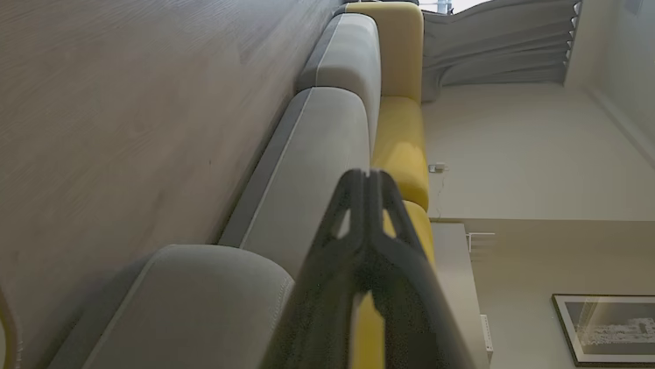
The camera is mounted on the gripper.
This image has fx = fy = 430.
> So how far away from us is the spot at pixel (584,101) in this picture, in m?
Depth: 3.450 meters.
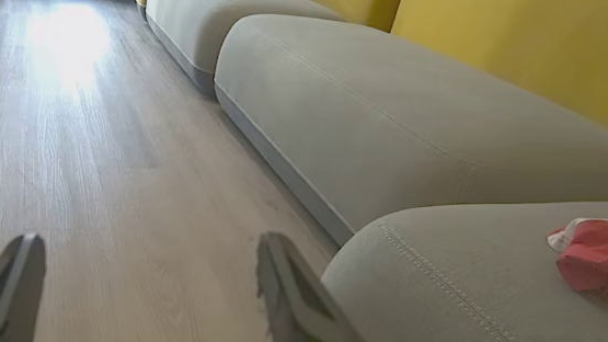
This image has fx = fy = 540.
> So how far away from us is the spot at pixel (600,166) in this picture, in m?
Depth: 1.043 meters.
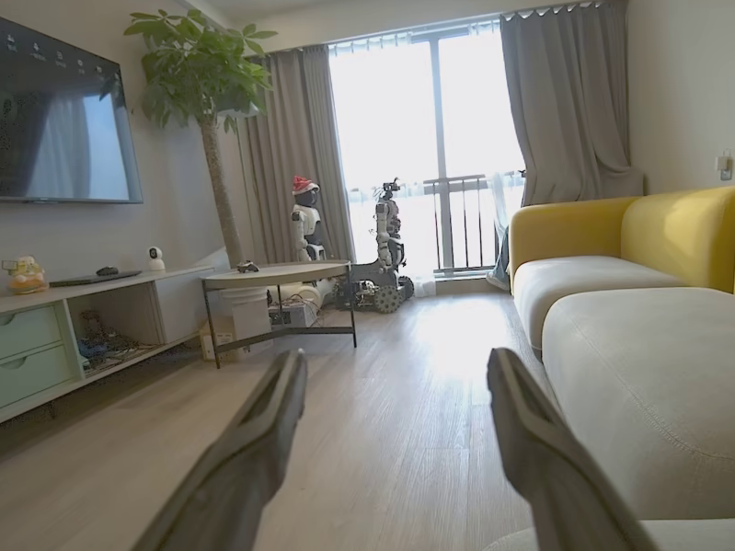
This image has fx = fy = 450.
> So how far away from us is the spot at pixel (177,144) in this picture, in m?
Depth: 2.933 meters.
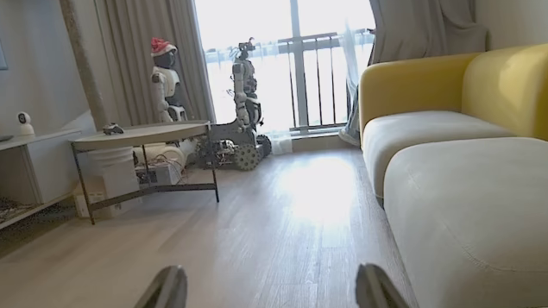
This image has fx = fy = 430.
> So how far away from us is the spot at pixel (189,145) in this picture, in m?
Depth: 3.484 meters.
